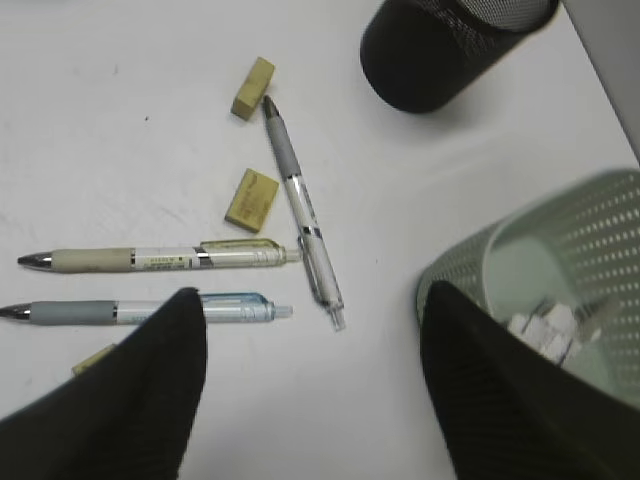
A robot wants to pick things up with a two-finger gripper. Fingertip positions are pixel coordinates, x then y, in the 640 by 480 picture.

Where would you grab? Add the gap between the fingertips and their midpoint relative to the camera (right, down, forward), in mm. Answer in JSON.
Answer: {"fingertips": [[226, 79], [276, 109]], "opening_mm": 35, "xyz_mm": [-43, -78, 302]}

